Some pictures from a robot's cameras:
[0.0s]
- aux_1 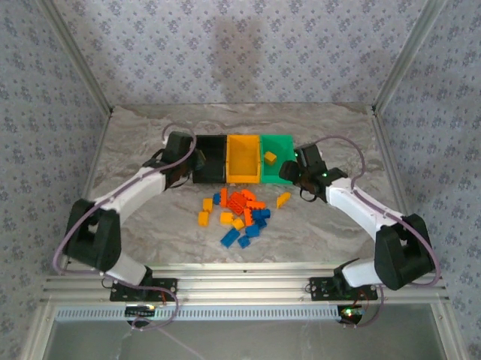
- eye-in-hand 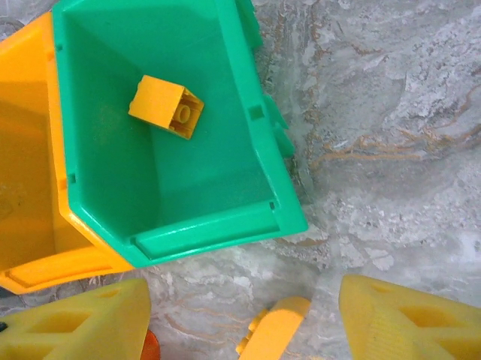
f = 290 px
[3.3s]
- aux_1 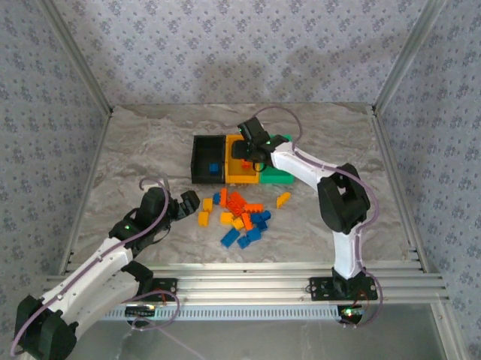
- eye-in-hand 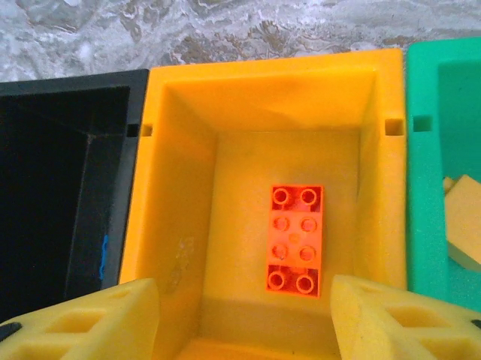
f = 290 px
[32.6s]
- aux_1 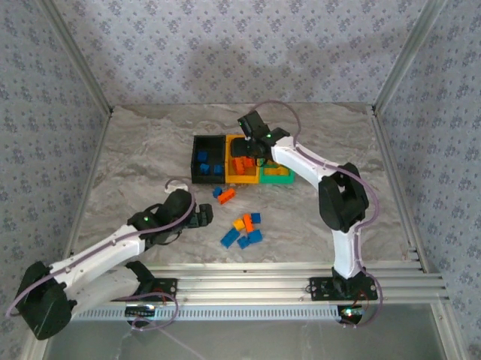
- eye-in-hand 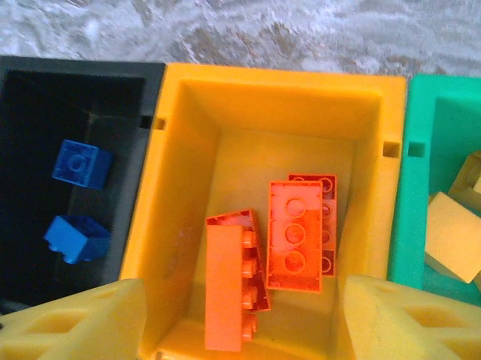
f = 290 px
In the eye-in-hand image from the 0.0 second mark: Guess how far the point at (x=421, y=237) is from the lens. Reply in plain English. From where the picture was taken, the point at (x=421, y=237) is about 171 millimeters away.
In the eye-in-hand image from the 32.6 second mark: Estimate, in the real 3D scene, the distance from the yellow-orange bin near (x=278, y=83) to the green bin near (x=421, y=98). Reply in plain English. The yellow-orange bin near (x=278, y=83) and the green bin near (x=421, y=98) are 64 millimeters apart.
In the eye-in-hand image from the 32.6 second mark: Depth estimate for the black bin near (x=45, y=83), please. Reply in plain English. The camera sees the black bin near (x=45, y=83) at a depth of 194 millimeters.
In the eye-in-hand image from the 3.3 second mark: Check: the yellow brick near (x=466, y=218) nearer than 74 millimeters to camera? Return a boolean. False
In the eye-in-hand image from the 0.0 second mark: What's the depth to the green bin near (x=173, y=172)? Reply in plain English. The picture puts the green bin near (x=173, y=172) at a depth of 235 millimeters.
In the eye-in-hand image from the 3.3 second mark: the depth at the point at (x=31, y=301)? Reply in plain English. Relative to the camera, the point at (x=31, y=301) sits at a depth of 210 millimeters.
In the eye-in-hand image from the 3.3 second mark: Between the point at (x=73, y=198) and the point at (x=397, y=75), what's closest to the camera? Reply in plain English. The nearer to the camera, of the point at (x=73, y=198) and the point at (x=397, y=75), is the point at (x=397, y=75).
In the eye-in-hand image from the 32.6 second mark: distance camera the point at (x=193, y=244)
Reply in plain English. Looking through the camera, the point at (x=193, y=244) is about 203 millimeters away.
